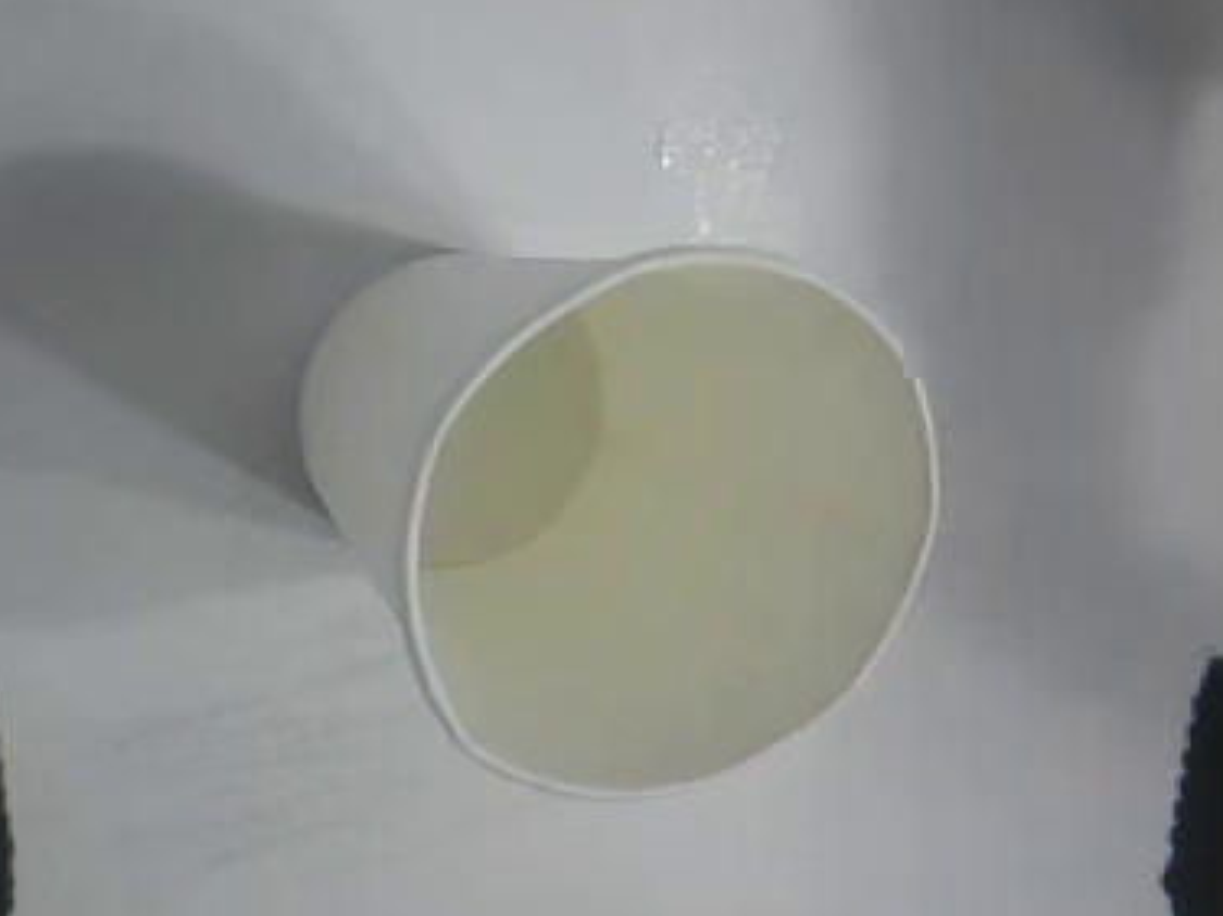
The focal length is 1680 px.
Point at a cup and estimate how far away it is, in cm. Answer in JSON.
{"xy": [631, 487], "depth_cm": 26.6}
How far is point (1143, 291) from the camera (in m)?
0.316
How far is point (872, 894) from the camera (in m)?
0.317
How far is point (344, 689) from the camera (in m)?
0.260
